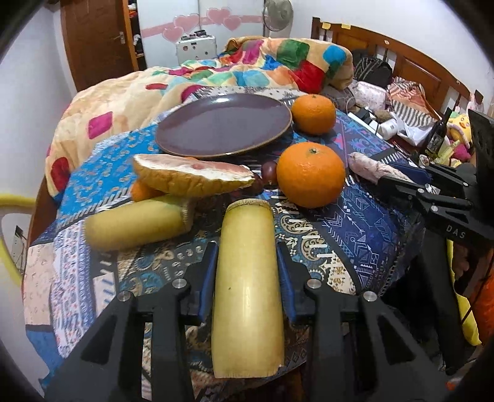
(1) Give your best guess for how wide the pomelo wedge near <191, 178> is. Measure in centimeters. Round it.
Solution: Best guess: 3 centimeters.
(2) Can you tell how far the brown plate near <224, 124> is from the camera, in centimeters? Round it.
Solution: 26 centimeters.
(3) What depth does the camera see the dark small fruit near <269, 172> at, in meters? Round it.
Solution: Around 0.18 meters.
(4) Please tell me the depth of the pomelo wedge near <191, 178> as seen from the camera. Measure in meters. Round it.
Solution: Depth: 0.13 meters.
